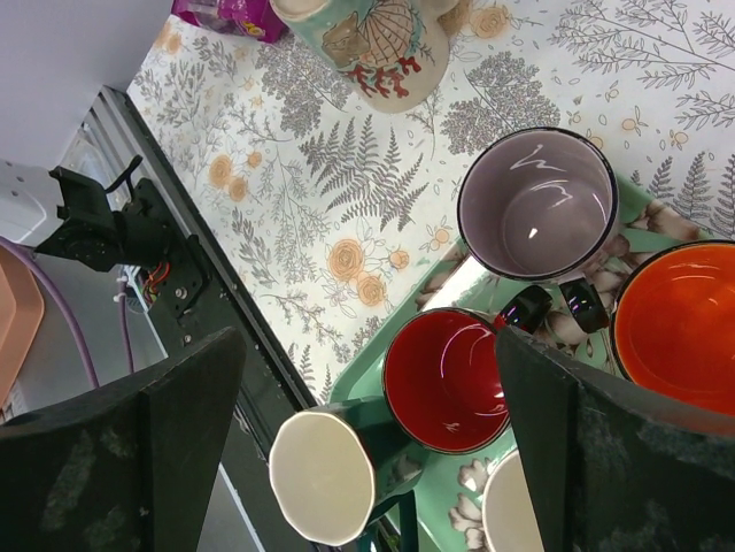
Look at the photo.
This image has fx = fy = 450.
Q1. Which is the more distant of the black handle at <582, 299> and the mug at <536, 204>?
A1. The mug.

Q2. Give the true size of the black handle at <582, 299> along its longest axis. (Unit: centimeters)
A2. 3 centimeters.

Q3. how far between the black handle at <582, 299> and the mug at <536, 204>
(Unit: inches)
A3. 4 inches.

